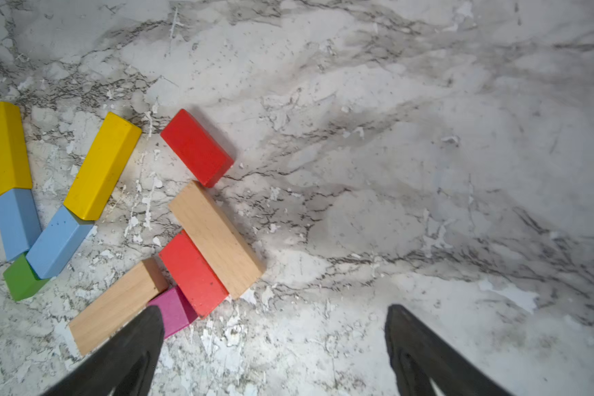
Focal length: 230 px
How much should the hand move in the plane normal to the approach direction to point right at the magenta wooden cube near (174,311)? Left: 7.4 cm, down: 7.1 cm.
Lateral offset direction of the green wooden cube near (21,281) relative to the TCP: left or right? Left.
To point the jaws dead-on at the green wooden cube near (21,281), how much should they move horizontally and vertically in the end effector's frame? Left: 22.9 cm, down: 7.8 cm.
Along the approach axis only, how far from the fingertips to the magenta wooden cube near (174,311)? 5.8 cm.
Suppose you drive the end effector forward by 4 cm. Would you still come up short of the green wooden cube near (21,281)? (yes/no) Yes.
